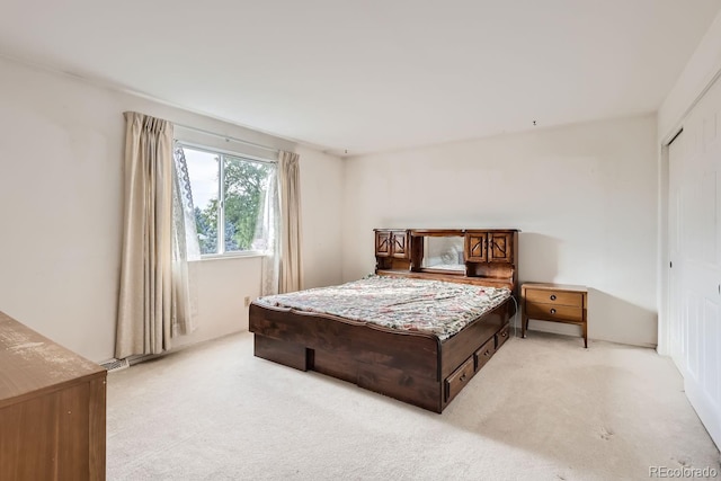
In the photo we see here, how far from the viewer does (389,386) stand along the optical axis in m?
2.45

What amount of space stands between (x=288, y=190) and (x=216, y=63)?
2.12 meters

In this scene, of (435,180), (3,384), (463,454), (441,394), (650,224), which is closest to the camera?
(3,384)

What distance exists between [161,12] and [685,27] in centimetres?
293

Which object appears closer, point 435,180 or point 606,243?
point 606,243

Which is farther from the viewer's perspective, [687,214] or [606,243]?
[606,243]

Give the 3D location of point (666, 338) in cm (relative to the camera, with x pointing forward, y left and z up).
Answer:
(327, -283, -91)

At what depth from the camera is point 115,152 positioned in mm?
3014

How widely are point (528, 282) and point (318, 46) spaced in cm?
336

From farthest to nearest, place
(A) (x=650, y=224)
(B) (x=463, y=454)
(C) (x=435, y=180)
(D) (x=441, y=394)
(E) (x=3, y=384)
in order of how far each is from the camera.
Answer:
1. (C) (x=435, y=180)
2. (A) (x=650, y=224)
3. (D) (x=441, y=394)
4. (B) (x=463, y=454)
5. (E) (x=3, y=384)

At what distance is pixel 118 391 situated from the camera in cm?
253

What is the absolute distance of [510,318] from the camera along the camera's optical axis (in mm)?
3928

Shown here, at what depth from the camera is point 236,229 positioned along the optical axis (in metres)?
4.05

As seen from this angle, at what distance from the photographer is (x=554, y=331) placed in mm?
3955

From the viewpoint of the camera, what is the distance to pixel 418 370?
2.30 metres

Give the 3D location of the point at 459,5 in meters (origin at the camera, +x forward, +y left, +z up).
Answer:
(1.83, -0.51, 1.22)

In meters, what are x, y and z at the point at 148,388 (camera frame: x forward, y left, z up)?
(2.59, 1.56, -1.08)

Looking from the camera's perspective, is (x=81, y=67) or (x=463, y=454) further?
(x=81, y=67)

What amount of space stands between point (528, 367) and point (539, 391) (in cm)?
46

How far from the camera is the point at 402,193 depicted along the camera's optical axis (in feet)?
16.5

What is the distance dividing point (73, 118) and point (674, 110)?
474 centimetres

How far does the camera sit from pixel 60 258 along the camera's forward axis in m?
2.71

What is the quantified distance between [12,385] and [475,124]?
3.97m
